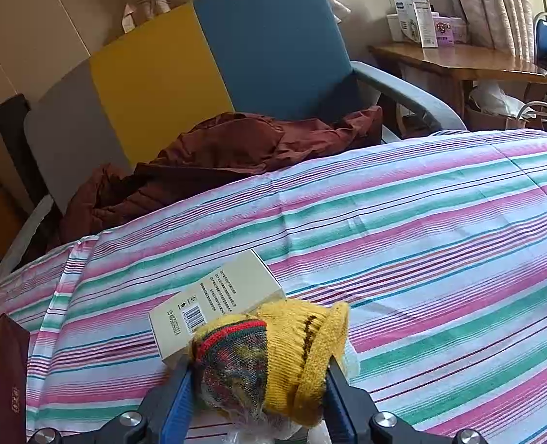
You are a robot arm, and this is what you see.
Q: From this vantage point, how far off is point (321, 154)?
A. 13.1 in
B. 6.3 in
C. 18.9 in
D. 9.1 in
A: C
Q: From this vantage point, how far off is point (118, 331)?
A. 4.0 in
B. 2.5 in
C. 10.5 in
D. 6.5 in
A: C
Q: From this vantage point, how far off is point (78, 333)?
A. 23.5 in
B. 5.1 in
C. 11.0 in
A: C
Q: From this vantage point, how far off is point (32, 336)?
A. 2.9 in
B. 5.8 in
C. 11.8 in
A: C
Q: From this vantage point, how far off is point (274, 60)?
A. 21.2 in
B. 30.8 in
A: B
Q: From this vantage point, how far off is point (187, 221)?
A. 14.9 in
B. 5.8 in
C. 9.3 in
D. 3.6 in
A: A
